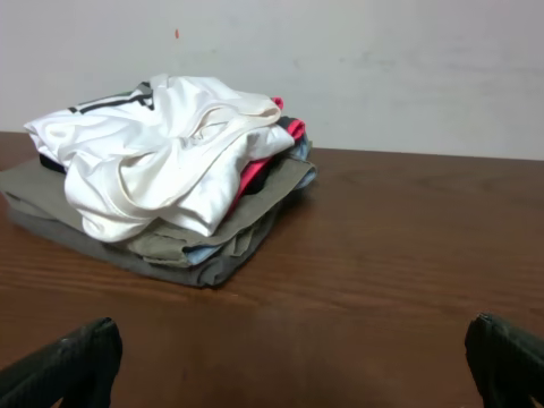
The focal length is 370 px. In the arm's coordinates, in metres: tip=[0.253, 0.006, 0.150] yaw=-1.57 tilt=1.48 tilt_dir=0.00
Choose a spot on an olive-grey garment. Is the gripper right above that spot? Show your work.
Olive-grey garment: pixel (28, 185)
Going straight down, the gripper lands: below the image
Offset right in the image ≈ -0.259 m
Offset up in the image ≈ 0.253 m
Image right, in the arm's axes = (cos(yaw), sin(yaw)) = (cos(-1.57), sin(-1.57)) = (0.001, -1.000)
Image up, in the arm's axes = (-sin(yaw), cos(yaw)) = (1.000, 0.001)
Move = offset right × image right + offset up × image up = -0.259 × (0.001, -1.000) + 0.253 × (1.000, 0.001) = (0.253, 0.259) m
Target = tip + move = (0.253, 0.006) + (0.253, 0.259) = (0.506, 0.265) m
Distance to move = √(0.253² + 0.259²) = 0.362 m
Lined up (within 0.02 m)? 0.362 ≥ 0.02, so no
